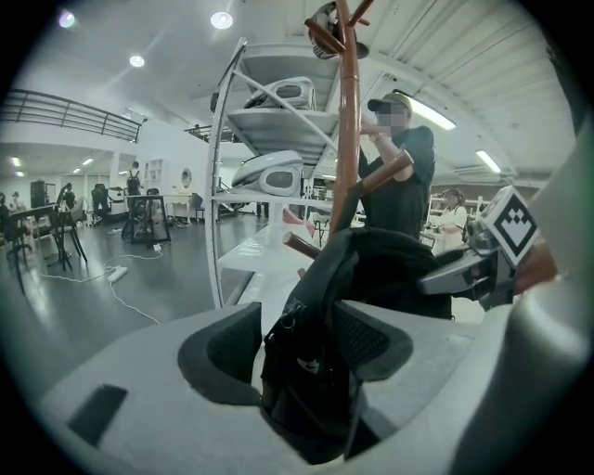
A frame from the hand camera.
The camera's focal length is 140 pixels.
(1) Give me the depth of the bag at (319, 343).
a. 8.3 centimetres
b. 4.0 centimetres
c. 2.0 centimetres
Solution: a
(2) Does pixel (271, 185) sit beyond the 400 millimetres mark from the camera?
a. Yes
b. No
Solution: a
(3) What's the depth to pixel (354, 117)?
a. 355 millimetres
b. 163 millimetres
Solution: b
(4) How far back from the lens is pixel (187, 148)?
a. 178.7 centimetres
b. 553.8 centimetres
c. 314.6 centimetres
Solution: c
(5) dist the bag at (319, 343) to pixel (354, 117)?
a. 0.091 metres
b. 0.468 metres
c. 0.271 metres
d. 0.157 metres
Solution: c
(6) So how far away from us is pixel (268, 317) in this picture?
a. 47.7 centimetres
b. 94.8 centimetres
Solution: b
